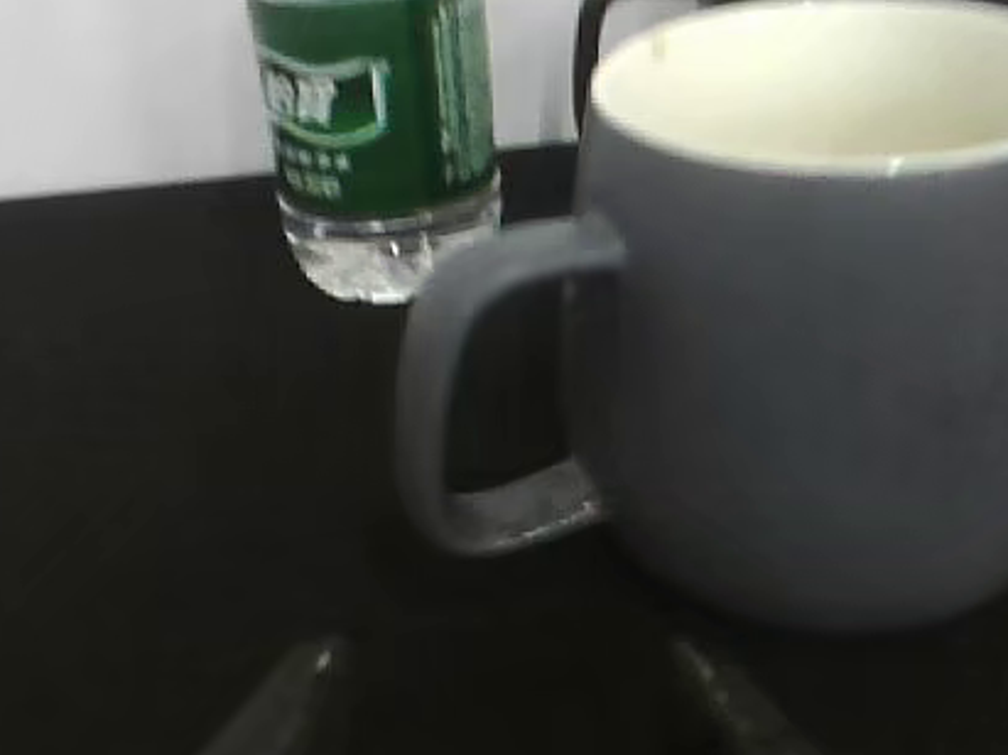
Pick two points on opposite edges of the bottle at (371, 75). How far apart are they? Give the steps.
Physical span ≈ 5.5 cm
Edge pixels: (261, 84), (489, 67)
Span in pixels = sqrt((489 - 261)^2 + (84 - 67)^2) = 229 px
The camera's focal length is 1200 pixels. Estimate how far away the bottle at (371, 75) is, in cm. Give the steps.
Distance = focal length * physical span / span in pixels = 1200 * 5.5 / 229 = 28.8 cm
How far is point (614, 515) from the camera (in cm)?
21.8
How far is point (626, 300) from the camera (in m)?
0.186
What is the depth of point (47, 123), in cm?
38.2
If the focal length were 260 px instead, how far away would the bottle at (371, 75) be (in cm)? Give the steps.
Distance = focal length * physical span / span in pixels = 260 * 5.5 / 229 = 6.2 cm
